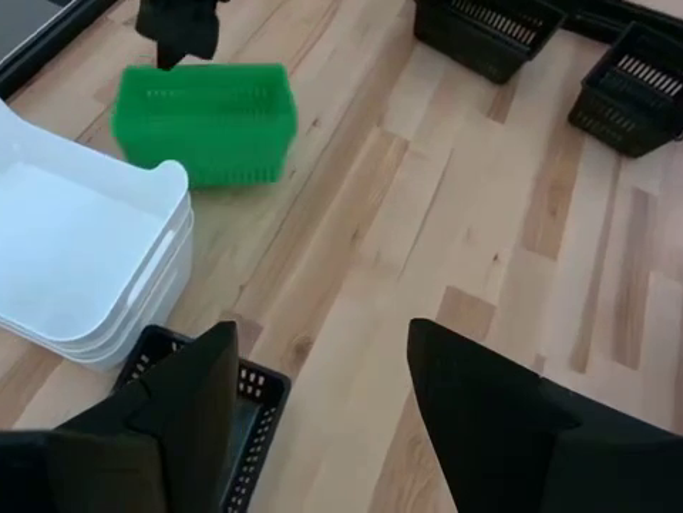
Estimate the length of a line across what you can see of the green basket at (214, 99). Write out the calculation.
True span ≈ 15.6 cm
Opposite edges: (113, 125), (296, 125)
Span in pixels = 296 - 113 = 183 px
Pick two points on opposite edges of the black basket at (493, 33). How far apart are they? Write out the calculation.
True span ≈ 13.8 cm
Opposite edges: (423, 42), (545, 42)
Span in pixels = 545 - 423 = 122 px
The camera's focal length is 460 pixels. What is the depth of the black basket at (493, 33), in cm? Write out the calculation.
Depth = focal length × true span / span in pixels = 460 × 13.8 / 122 = 52.0 cm
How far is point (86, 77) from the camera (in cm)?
50.5
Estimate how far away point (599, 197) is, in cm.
48.3
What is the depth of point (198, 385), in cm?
7.3
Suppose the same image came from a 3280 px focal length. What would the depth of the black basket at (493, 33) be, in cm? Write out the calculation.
Depth = focal length × true span / span in pixels = 3280 × 13.8 / 122 = 371.0 cm
